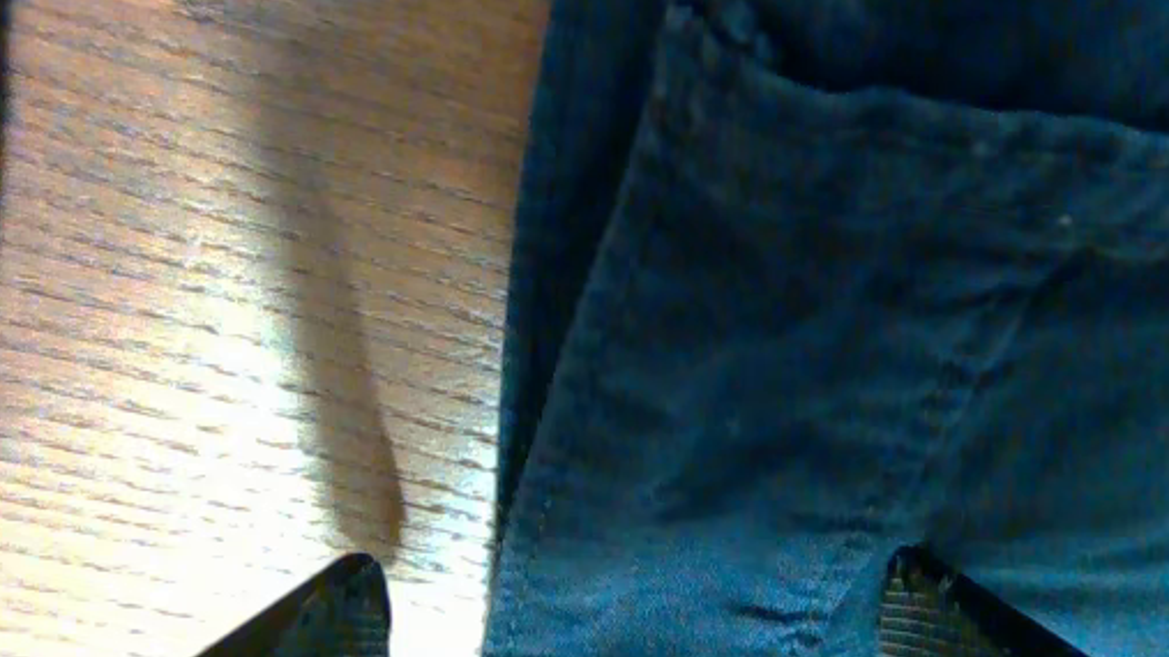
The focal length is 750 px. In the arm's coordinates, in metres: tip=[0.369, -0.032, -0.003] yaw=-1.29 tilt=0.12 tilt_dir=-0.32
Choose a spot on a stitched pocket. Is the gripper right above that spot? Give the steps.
Stitched pocket: at (941, 199)
Where the gripper would land: (626, 563)
Gap right in the image ≈ 0.036 m
Gap up in the image ≈ 0.048 m
Image right, in the arm's axes = (cos(yaw), sin(yaw)) = (cos(-1.29), sin(-1.29)) = (0.277, -0.961)
Image up, in the arm's axes = (-sin(yaw), cos(yaw)) = (0.961, 0.277)
Move = gap right × image right + gap up × image up = 0.036 × (0.277, -0.961) + 0.048 × (0.961, 0.277) = (0.056, -0.021) m
Goal = tip + move = (0.369, -0.032) + (0.056, -0.021) = (0.425, -0.053) m
Length of the move = √(0.056² + (-0.021)²) = 0.060 m
Lined up (within 0.02 m)? 0.060 ≥ 0.02, so no
